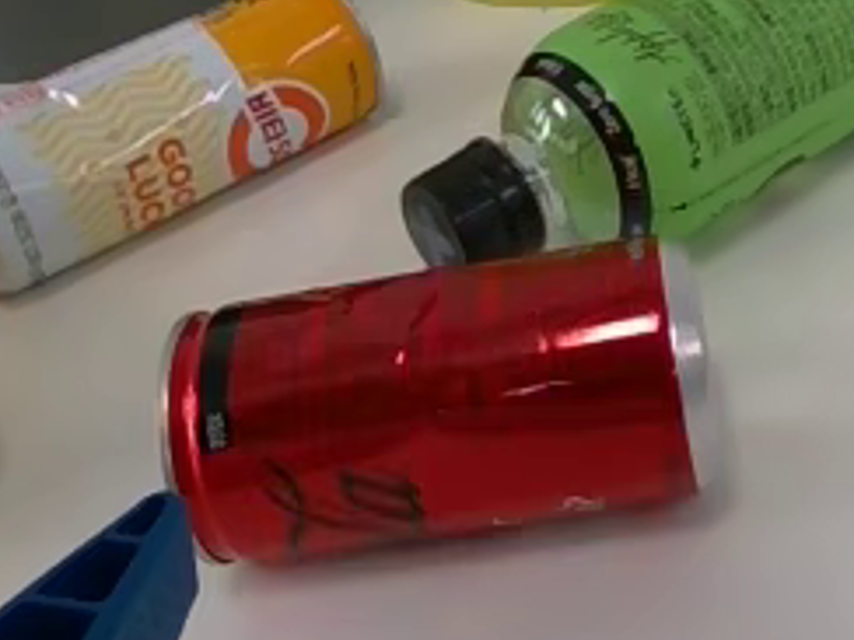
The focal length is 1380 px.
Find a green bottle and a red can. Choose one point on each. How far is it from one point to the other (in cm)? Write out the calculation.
Green bottle: at (687, 99), depth ≈ 33.4 cm
Red can: at (439, 403), depth ≈ 25.7 cm
Difference across the image ≈ 7.7 cm
Depth difference = 33.4 - 25.7 = 7.7 cm
Straight-line distance = √(difference across the image² + depth difference²) = √(7.7² + 7.7²) = 10.9 cm
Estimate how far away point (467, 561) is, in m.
0.279
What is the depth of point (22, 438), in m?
0.341
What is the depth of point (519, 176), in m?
0.326
